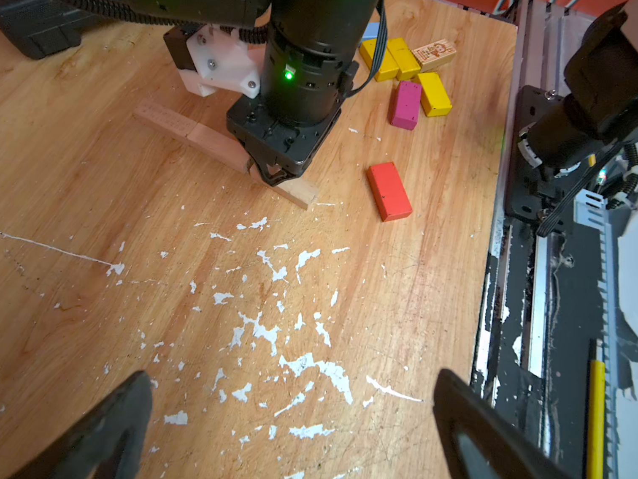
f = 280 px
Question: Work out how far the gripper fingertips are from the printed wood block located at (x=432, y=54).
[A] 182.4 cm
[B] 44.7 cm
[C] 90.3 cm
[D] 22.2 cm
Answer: [B]

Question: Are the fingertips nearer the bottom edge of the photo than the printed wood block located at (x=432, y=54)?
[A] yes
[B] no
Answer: [A]

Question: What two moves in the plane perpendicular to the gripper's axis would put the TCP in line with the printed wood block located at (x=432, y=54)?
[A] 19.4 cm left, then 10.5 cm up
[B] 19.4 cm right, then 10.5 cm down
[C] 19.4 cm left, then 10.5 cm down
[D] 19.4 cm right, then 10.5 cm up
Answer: [D]

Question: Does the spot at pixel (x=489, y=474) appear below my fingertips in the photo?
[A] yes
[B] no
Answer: [A]

